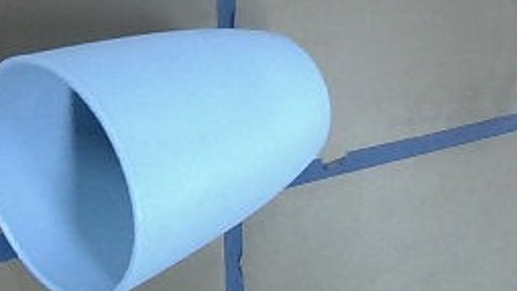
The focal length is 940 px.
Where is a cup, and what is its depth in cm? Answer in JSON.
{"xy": [127, 147], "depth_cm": 26.2}
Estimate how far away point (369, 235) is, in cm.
45.7
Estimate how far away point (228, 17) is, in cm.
38.2
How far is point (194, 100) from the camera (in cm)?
28.7
